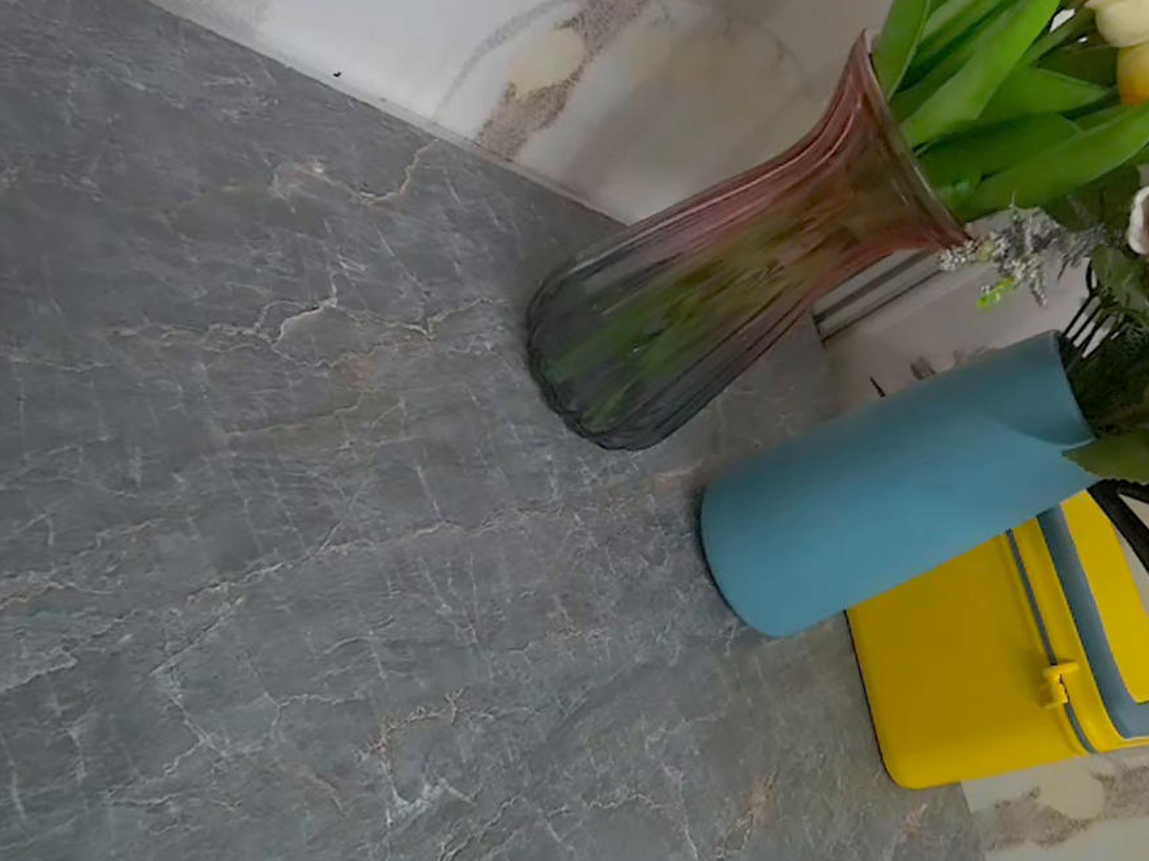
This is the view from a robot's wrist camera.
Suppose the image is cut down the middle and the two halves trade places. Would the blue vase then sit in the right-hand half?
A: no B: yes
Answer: A
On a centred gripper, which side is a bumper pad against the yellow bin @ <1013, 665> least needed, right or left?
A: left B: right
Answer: A
